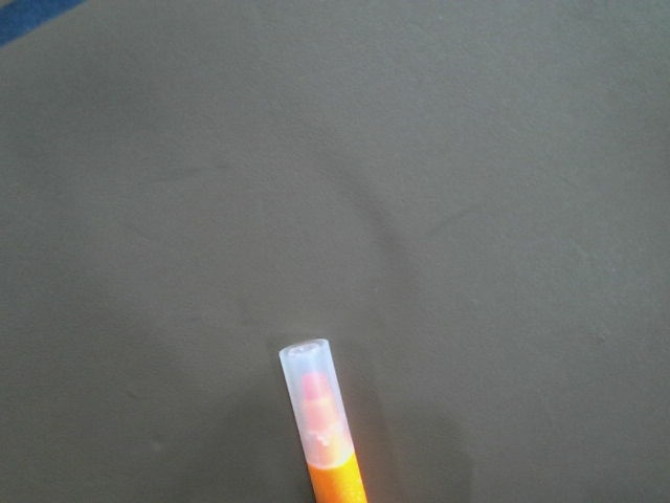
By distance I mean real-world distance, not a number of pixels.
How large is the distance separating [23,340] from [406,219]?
129 mm

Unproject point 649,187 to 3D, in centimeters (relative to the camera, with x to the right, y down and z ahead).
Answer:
(10.0, -2.1, 15.4)

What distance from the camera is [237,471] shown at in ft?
0.525

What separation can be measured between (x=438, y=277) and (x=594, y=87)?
7.6 cm

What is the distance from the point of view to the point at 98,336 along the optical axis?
0.512 ft

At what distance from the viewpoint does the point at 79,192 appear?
0.152m

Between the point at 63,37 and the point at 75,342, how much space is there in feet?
0.312

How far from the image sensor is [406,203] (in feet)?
0.504

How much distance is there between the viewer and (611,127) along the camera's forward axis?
15.2 cm

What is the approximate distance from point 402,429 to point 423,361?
0.077 feet

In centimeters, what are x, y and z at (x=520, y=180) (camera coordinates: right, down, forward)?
(5.8, -2.3, 15.3)

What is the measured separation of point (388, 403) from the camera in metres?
0.159

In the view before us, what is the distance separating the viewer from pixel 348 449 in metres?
0.152

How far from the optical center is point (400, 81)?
0.151 meters

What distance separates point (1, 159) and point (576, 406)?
0.200m

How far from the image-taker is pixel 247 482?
160 mm

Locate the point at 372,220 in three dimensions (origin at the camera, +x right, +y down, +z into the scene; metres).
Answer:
(0.012, -0.011, 0.154)

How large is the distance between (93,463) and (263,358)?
6.6cm
